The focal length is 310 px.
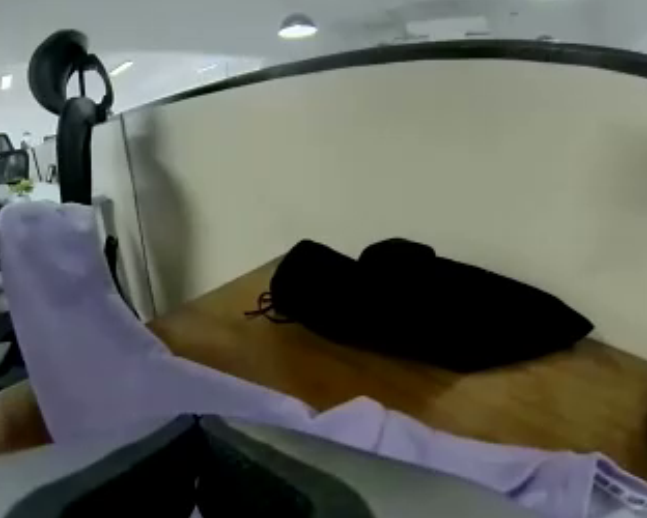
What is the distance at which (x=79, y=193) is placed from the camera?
0.383m

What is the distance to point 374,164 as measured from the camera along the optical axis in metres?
0.402

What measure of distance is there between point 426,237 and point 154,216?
2.224 feet

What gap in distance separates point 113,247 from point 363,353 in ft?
2.159

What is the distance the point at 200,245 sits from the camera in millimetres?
665

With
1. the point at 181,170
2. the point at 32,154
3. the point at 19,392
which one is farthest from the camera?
the point at 32,154

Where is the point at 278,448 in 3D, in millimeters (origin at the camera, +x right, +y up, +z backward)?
(-9, -53, -80)

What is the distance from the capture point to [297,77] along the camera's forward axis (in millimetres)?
414

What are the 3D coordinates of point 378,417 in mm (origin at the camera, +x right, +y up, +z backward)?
(37, -93, -184)

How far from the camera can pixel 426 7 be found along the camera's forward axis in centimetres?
414.1

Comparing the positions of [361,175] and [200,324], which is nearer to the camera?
[200,324]

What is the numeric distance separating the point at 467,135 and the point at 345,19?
5.605 metres

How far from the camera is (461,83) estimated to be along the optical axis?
0.319 m

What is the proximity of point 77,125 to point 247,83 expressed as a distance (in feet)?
0.921

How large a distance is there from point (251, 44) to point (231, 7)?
75.0 cm

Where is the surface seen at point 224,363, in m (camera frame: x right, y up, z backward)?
(-0.082, -0.093, -0.257)

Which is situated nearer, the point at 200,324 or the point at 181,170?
the point at 200,324

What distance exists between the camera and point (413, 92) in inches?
13.68

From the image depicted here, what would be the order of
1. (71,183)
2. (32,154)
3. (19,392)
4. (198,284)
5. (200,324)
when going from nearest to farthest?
(19,392)
(200,324)
(71,183)
(198,284)
(32,154)

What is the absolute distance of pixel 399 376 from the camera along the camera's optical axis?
0.875 ft

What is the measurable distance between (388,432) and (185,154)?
0.622 m

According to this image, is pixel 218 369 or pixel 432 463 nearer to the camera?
pixel 432 463

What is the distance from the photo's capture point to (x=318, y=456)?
7.8 cm
